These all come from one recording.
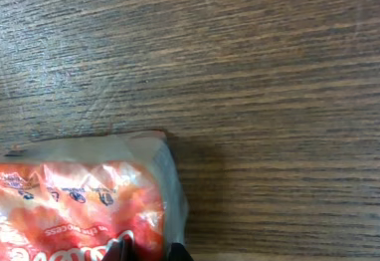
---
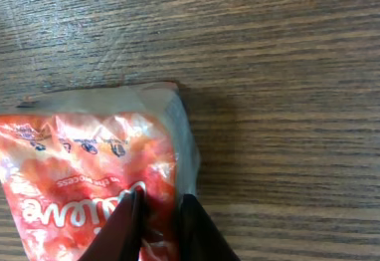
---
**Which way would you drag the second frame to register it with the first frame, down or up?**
Down.

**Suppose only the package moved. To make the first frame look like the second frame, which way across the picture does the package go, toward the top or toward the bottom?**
Toward the top.

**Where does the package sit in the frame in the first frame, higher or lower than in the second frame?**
Lower.

